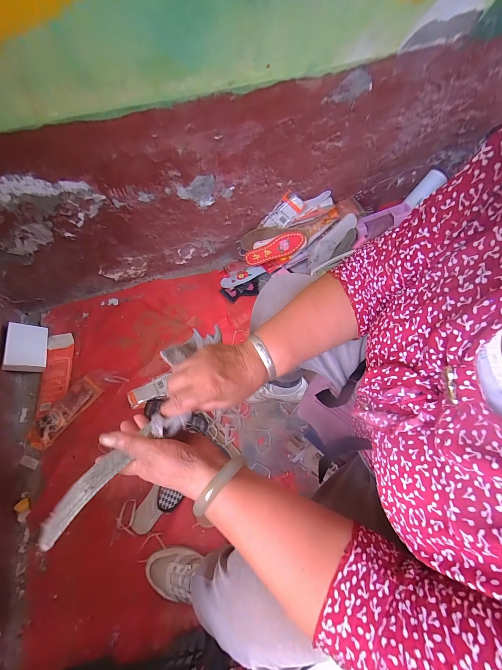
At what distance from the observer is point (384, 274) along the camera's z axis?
0.314 m

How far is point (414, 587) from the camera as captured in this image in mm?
210

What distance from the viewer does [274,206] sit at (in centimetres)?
95.5

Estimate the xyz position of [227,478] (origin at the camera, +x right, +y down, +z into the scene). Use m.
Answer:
(-0.024, 0.150, 0.276)

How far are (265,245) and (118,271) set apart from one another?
0.539 meters

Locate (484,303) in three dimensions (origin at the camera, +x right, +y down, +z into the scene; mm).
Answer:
(158, -21, 184)

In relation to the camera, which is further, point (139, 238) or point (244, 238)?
point (244, 238)

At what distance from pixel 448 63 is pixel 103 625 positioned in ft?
5.416

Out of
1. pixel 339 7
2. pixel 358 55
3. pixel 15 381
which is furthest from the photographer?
pixel 15 381

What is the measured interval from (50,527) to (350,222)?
1080 millimetres

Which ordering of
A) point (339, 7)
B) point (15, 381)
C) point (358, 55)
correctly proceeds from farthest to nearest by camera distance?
point (15, 381) > point (358, 55) > point (339, 7)

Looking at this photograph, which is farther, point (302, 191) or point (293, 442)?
point (302, 191)

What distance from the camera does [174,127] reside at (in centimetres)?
66.5

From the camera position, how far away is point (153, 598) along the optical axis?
59.0cm

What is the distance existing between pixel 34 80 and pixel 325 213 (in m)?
0.811

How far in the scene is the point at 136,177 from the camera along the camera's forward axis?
2.407ft

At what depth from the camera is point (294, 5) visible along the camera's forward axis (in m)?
0.555

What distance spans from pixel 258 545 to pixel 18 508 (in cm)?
78.3

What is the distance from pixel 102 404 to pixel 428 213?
888 mm

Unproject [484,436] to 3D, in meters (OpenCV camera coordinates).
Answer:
(0.159, 0.069, 0.183)

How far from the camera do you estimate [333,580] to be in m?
0.223

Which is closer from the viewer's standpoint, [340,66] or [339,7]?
[339,7]

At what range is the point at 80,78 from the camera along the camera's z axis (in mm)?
539
